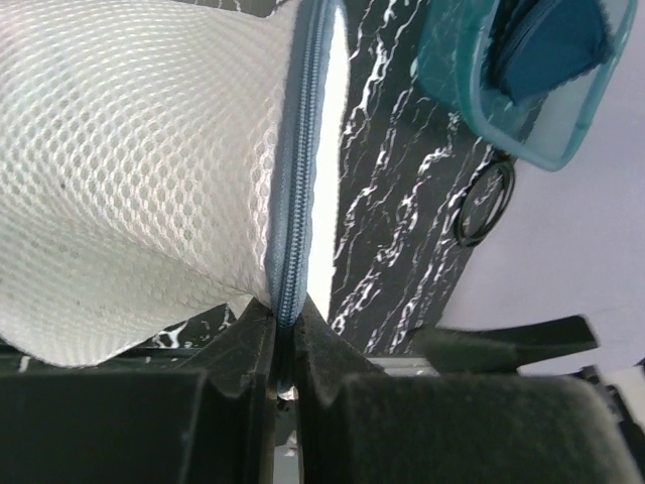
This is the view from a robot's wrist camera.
the blue zipper located at column 295, row 171 → the spot at pixel column 360, row 337 length	508 mm
the spot at pixel column 500, row 454 depth (from camera)	30 mm
the blue zipper located at column 295, row 171 distance from lens	109 mm
the spot at pixel column 133, row 28 depth (from camera)	145 mm
estimated depth of the spot at pixel column 26, row 79	133 mm
farthest of the spot at pixel column 360, row 337 and the spot at pixel column 449, row 266	the spot at pixel column 449, row 266
depth excess of the spot at pixel column 410, row 299 over the spot at pixel column 364, row 162	190 mm
